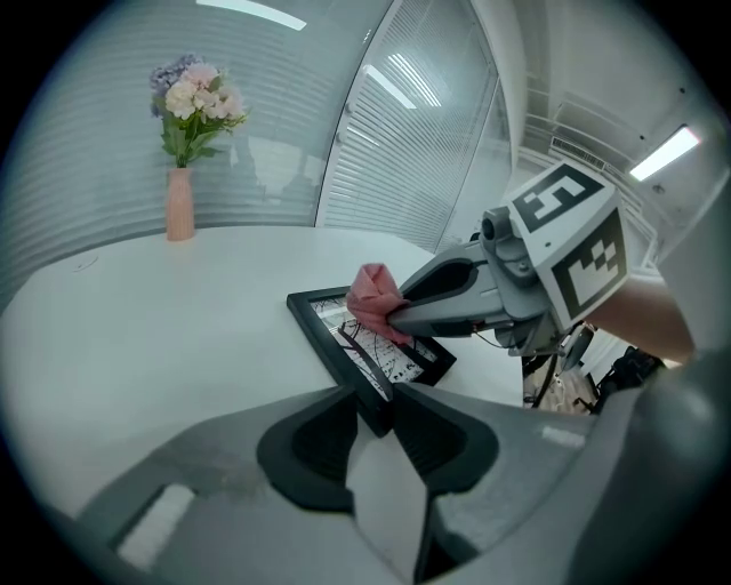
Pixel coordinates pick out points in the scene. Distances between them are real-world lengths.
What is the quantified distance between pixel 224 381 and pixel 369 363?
0.360 ft

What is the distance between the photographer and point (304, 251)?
0.317 meters

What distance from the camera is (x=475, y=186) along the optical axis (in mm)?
1245

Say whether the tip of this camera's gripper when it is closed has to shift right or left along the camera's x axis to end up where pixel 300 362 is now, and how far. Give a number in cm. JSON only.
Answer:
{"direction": "left", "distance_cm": 6.2}

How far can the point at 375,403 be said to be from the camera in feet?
0.346

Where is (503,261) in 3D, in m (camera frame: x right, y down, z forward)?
(0.091, -0.022, 0.098)

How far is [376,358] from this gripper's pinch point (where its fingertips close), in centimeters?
3.2

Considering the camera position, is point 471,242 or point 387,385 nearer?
point 387,385

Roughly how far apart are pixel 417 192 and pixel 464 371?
86.3 centimetres

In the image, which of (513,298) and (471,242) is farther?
(471,242)

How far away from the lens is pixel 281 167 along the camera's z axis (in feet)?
1.160

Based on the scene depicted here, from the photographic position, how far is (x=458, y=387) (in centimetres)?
14.9

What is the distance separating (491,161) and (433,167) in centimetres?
117.8

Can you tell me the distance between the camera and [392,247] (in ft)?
1.858

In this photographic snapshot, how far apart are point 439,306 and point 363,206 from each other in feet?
1.947

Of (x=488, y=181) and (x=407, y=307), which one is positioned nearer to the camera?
(x=407, y=307)

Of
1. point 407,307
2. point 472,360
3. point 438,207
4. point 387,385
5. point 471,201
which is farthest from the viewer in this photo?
point 471,201

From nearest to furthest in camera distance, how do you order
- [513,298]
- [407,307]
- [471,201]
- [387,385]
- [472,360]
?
[513,298], [387,385], [407,307], [472,360], [471,201]

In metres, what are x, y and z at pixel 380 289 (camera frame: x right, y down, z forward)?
(0.012, -0.003, 0.152)

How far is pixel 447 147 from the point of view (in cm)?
72.4

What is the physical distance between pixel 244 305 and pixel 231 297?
2.2 cm

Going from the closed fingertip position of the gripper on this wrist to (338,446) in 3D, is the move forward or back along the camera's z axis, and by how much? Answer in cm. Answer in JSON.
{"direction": "back", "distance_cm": 3.5}

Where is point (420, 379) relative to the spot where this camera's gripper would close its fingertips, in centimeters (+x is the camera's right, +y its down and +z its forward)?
(3.7, 2.0, 2.4)

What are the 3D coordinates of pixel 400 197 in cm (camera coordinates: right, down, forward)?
(14.8, -43.8, 71.6)

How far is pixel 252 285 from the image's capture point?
0.615 ft

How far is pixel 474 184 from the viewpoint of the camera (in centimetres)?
120.2
